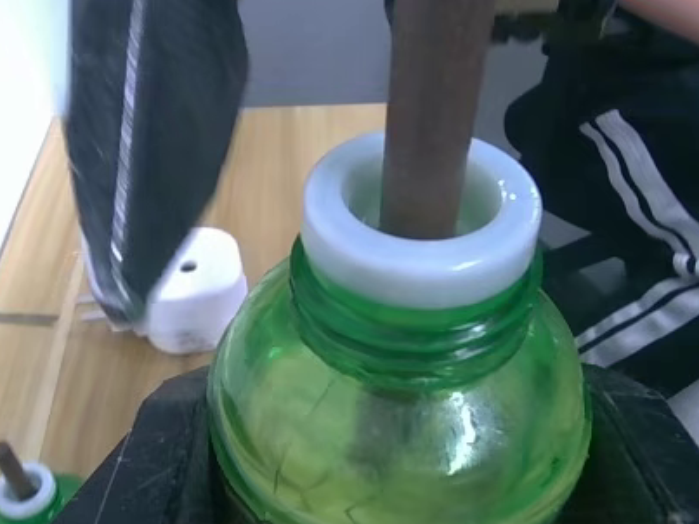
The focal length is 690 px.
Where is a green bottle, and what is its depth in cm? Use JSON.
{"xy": [399, 413], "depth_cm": 6.3}
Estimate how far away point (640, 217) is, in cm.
84.2
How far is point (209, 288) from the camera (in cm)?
34.6
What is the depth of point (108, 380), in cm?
35.7
